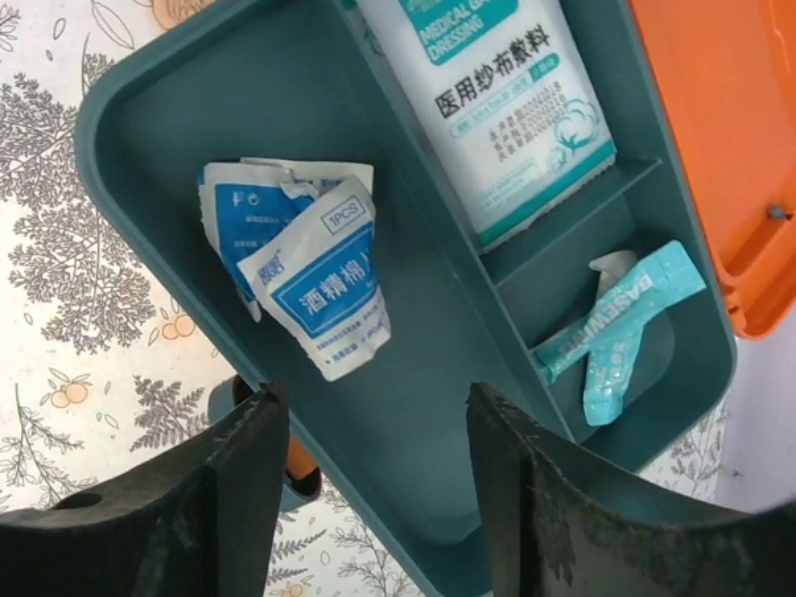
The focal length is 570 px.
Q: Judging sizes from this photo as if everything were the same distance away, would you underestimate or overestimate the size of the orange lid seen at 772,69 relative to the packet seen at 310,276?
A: Underestimate.
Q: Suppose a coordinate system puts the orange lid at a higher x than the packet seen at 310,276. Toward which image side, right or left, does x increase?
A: Right.
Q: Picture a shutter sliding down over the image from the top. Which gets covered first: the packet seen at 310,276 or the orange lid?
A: The orange lid.
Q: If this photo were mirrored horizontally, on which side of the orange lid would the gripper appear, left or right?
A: Right.
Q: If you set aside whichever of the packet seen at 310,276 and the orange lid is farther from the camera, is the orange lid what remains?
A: No.
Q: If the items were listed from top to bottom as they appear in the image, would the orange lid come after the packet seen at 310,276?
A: No.
